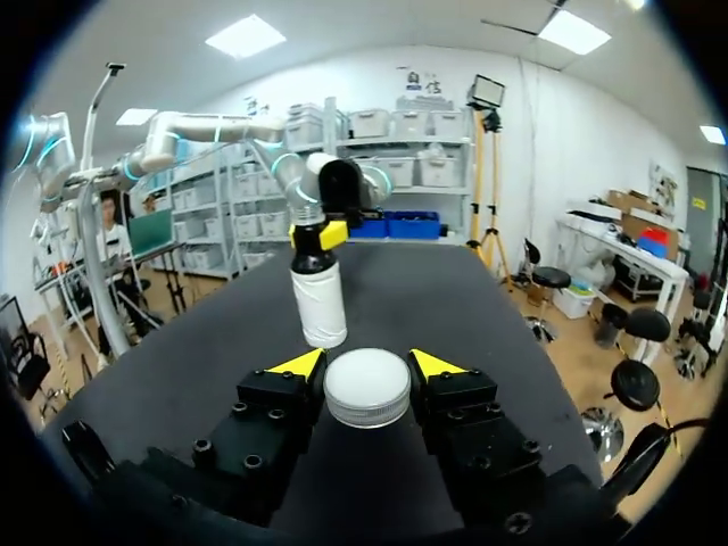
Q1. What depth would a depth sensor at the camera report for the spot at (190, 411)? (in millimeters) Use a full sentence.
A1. Along the camera's viewing axis, the spot at (190, 411) is 198 millimetres out.

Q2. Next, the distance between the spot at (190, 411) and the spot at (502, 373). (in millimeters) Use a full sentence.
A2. In the real scene, the spot at (190, 411) and the spot at (502, 373) are separated by 404 millimetres, point to point.

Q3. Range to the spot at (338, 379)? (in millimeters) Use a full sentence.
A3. From the lens, the spot at (338, 379) is about 94 millimetres away.

